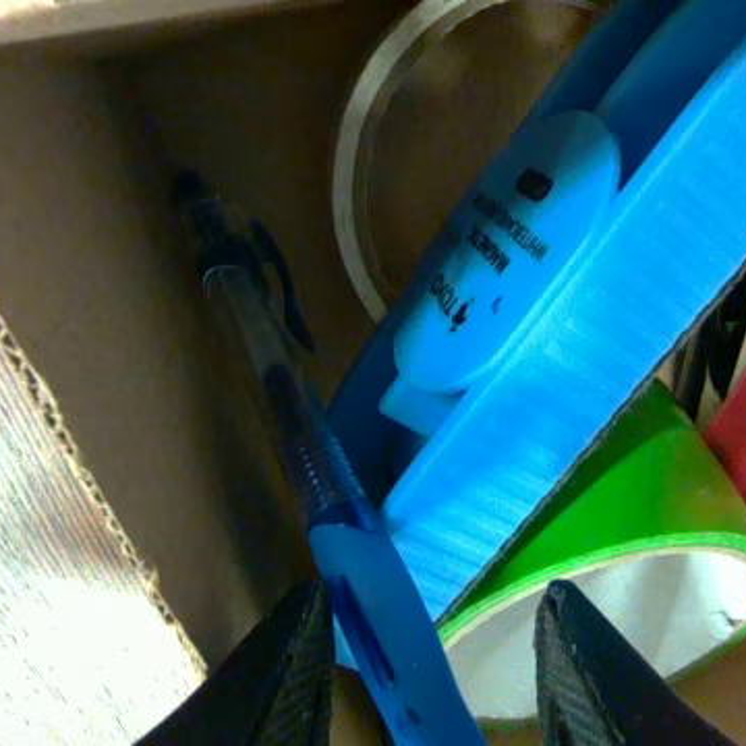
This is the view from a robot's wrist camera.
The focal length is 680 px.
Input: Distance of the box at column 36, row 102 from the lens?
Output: It's about 0.084 metres away.
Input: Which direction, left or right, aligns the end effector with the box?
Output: Left, judging by the image.
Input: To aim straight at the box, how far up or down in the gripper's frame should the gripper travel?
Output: 0.066 metres up in the tool frame.
